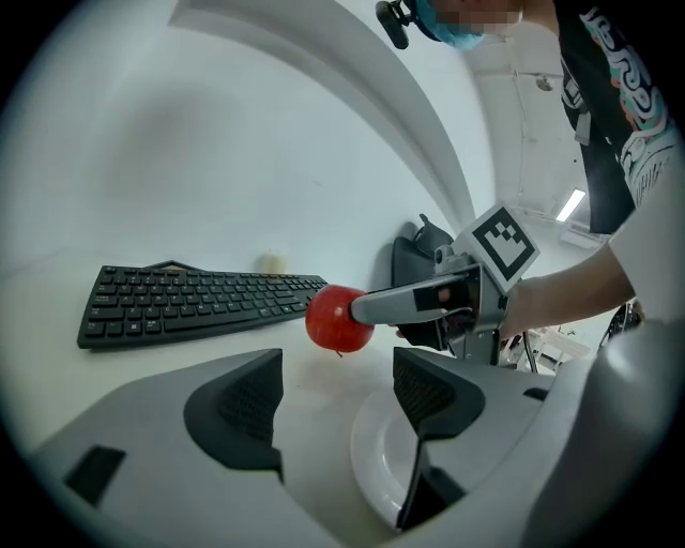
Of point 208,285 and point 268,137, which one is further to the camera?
point 268,137

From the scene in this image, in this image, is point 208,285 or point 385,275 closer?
point 208,285

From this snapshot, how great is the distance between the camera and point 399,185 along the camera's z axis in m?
0.635

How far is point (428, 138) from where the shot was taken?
566mm

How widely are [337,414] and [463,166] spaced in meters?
1.139

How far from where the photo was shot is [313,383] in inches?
5.88

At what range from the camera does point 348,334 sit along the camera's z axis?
146 mm

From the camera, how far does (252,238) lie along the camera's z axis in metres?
0.357

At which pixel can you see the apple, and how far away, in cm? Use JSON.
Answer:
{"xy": [338, 318], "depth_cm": 14.6}

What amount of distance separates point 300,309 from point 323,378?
0.417ft

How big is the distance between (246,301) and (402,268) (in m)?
0.618

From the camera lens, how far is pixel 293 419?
0.343 feet

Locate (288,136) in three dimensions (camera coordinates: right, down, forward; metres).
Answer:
(-0.135, -0.341, 0.325)

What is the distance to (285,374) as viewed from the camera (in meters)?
0.148

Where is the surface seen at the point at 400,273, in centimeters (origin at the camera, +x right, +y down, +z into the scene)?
(25.3, 0.5, 67.5)

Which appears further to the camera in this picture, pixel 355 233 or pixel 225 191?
pixel 355 233

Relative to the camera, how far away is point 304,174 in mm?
387

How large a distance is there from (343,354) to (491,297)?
189 millimetres

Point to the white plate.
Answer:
(380, 471)
